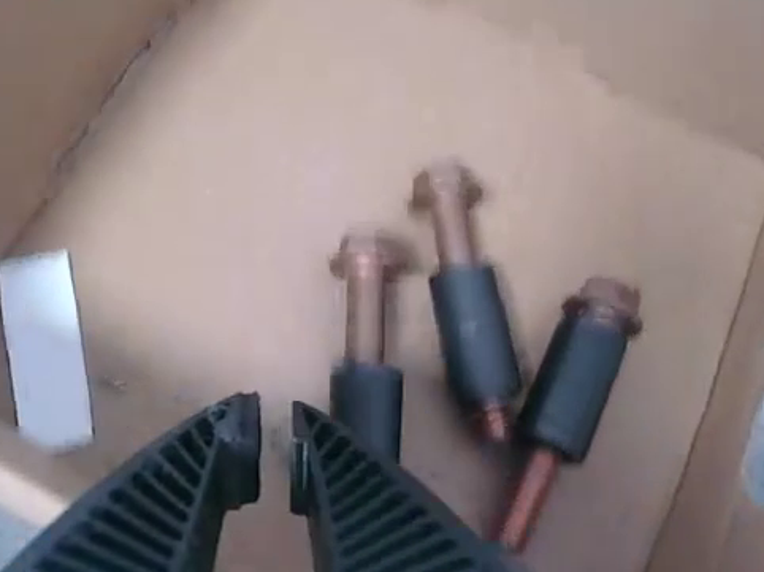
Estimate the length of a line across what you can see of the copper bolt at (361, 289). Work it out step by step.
Actual size ≈ 3.4 cm
Edge pixels: (345, 350), (378, 232)
Apparent size = √((378 − 345)² + (350 − 232)²) = 123 px
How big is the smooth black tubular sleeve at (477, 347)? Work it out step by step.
Actual size ≈ 3.5 cm
Edge pixels: (460, 268), (489, 403)
Apparent size = √((489 − 460)² + (403 − 268)²) = 138 px
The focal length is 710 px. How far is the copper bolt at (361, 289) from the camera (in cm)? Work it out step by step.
Distance = focal length × actual size / apparent size = 710 × 3.4 / 123 = 19.6 cm
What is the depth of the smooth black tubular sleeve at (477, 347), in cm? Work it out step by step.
Distance = focal length × actual size / apparent size = 710 × 3.5 / 138 = 18.0 cm
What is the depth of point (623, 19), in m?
0.20
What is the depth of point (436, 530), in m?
0.10
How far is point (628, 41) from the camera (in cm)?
20.9
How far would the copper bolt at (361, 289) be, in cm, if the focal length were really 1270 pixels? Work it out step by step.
Distance = focal length × actual size / apparent size = 1270 × 3.4 / 123 = 35.1 cm
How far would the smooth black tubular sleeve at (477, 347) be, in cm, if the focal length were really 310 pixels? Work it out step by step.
Distance = focal length × actual size / apparent size = 310 × 3.5 / 138 = 7.9 cm
